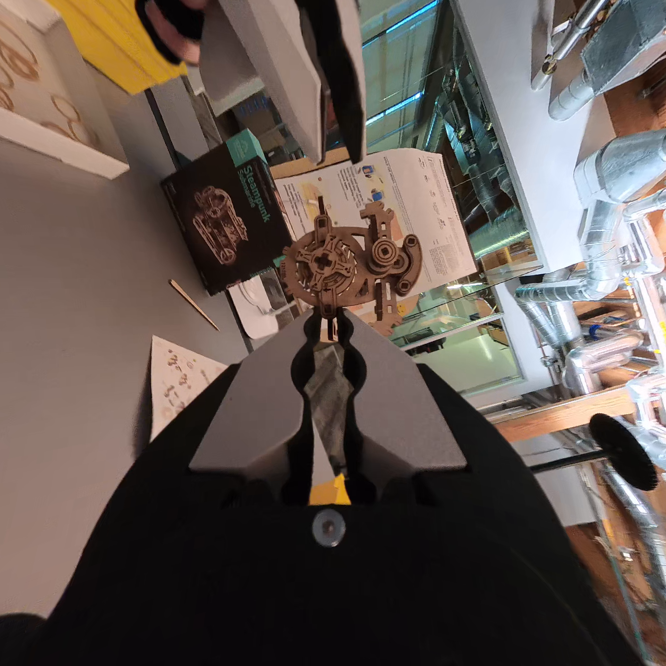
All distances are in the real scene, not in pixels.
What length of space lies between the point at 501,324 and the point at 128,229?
474.5cm

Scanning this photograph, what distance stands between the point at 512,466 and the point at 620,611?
25.774ft

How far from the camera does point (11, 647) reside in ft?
0.510

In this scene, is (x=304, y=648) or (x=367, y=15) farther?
(x=367, y=15)

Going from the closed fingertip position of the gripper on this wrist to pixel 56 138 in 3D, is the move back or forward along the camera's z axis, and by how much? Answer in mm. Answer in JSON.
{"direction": "forward", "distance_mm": 122}

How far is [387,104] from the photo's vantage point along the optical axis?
4.636m

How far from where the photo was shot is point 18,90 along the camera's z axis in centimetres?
28.5

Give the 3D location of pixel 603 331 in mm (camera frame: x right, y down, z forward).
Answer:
(2862, -13, 2958)

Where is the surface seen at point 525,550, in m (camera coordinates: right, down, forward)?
(0.035, 0.039, 0.050)

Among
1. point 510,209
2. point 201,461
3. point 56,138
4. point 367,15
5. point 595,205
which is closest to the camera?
point 201,461

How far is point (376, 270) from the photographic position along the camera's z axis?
0.473ft

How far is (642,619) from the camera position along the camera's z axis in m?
4.225

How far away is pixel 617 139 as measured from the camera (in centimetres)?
198.3

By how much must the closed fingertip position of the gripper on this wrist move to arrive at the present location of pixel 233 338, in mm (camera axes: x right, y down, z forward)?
(-176, 23, 347)

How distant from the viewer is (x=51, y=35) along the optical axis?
33.6 centimetres

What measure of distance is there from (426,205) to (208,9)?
0.519 metres

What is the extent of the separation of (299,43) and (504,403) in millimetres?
5266

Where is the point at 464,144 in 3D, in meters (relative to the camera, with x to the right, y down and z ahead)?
(1.791, -2.558, 3.791)

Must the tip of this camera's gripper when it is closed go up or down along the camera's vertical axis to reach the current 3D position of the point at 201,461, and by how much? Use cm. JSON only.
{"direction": "down", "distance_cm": 4.3}

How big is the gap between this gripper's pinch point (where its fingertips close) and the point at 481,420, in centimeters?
9.6

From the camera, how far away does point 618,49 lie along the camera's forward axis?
1.636 metres

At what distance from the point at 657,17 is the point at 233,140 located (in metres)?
2.438

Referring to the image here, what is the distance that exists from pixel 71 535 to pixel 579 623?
1.000ft

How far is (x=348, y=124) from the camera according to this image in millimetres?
142

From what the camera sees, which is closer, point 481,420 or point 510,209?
point 481,420

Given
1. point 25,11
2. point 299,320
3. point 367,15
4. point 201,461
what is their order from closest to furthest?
point 201,461 < point 299,320 < point 25,11 < point 367,15

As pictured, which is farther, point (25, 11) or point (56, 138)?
point (25, 11)
